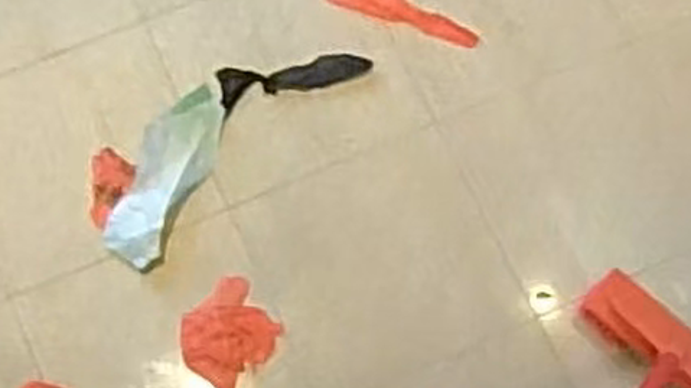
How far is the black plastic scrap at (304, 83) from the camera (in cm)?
144.3
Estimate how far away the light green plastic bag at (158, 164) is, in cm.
140.8
